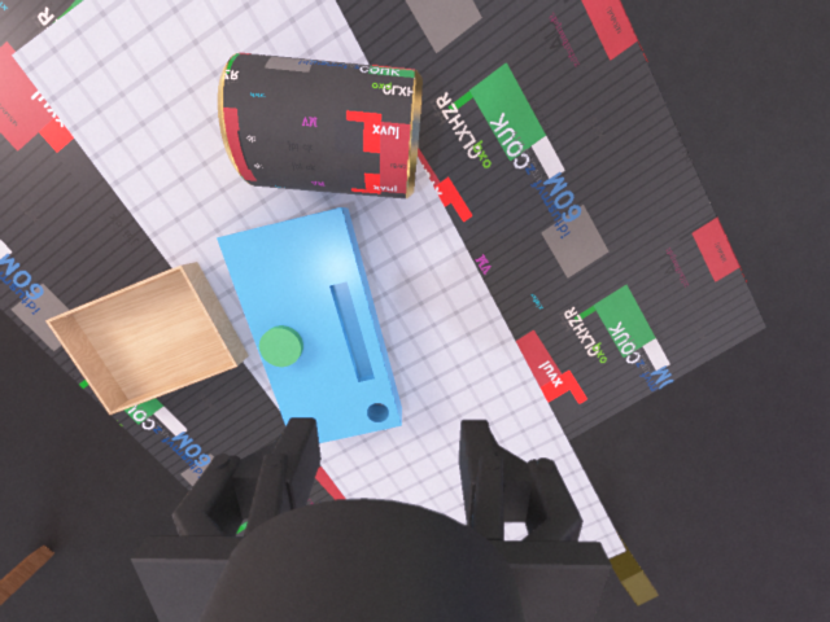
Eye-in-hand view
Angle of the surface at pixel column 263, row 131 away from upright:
75°
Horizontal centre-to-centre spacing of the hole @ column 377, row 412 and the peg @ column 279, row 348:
9.2 cm
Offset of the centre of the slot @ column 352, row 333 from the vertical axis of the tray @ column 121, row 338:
16.4 cm
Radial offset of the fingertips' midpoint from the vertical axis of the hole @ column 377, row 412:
8.0 cm
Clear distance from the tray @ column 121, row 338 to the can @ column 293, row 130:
8.6 cm
